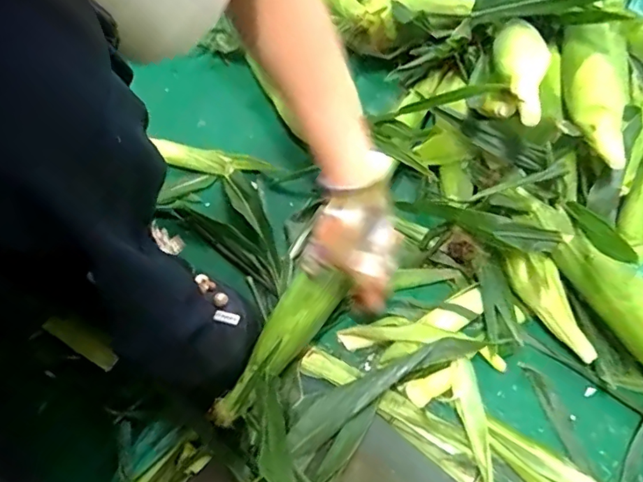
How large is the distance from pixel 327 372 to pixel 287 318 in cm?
7.5

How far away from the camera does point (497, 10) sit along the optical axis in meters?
0.62

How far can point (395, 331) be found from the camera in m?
0.55

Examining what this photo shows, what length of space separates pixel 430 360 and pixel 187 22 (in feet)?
1.25

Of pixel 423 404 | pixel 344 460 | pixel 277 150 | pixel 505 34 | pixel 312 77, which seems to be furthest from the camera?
pixel 277 150

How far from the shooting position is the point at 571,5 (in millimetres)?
574

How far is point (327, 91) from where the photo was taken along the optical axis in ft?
1.34

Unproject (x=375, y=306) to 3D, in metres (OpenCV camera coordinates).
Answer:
(0.053, 0.064, 0.502)

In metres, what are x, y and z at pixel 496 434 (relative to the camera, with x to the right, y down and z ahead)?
(0.174, 0.193, 0.510)

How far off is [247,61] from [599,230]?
53.4cm

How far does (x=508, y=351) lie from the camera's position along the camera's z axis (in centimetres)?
55.1

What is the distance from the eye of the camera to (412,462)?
0.49 meters

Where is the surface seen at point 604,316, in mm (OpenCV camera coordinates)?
(300, 80, 545)

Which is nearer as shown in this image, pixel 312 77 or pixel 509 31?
pixel 312 77

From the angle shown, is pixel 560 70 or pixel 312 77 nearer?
pixel 312 77

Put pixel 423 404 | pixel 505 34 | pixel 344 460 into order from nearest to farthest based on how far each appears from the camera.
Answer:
1. pixel 344 460
2. pixel 423 404
3. pixel 505 34

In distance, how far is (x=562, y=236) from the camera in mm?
540

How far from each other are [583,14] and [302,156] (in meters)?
0.37

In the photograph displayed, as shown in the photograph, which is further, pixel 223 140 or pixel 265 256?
pixel 223 140

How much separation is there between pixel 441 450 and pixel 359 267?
8.10 inches

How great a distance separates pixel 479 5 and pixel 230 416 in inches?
21.83

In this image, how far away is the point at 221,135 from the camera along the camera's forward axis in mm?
746

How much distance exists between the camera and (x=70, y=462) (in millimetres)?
492
